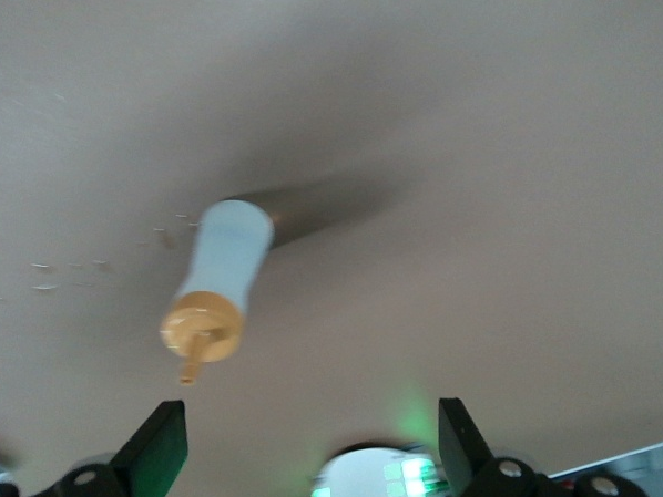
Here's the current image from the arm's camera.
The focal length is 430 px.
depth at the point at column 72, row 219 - 433 millimetres
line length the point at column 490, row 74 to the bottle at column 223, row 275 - 284 millimetres
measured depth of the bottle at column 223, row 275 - 343 millimetres
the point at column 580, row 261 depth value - 476 millimetres
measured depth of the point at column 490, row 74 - 367 millimetres
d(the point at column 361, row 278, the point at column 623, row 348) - 372 millimetres
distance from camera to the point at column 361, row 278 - 481 millimetres
